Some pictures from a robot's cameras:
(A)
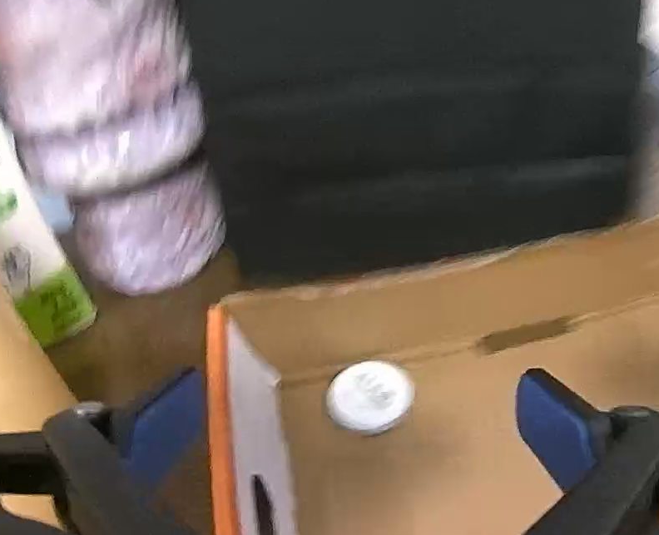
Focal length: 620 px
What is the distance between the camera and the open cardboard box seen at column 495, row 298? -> The depth is 12.5 inches.
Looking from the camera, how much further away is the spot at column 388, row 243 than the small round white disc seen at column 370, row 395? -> My estimate is 3.0 inches.
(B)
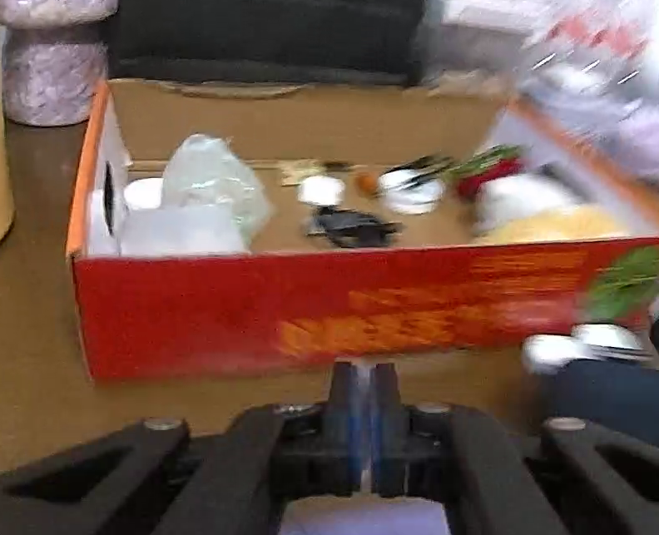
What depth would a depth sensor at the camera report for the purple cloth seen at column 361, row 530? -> 8.0 inches, roughly.
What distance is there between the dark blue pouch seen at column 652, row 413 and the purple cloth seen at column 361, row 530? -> About 5.7 inches.
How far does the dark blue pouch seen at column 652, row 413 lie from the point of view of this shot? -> The dark blue pouch seen at column 652, row 413 sits about 9.8 inches away.
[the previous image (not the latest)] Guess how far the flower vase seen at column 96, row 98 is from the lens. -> About 11.7 inches.
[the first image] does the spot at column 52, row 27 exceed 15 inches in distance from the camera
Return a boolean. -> false
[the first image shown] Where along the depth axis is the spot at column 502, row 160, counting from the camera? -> Approximately 13.9 inches.
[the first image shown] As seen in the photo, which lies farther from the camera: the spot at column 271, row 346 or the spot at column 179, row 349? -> The spot at column 179, row 349.
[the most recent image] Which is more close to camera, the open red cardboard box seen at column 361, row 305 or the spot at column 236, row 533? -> Pretty sure it's the spot at column 236, row 533.
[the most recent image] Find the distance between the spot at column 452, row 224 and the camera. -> Around 16.8 inches.
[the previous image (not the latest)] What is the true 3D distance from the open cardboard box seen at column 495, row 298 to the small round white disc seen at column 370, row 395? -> About 3.3 inches apart.
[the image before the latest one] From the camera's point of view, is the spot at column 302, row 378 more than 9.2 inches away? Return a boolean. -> true
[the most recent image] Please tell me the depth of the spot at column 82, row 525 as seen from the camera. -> Roughly 2.6 inches.
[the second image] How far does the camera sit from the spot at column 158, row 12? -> It's roughly 18.0 inches from the lens.
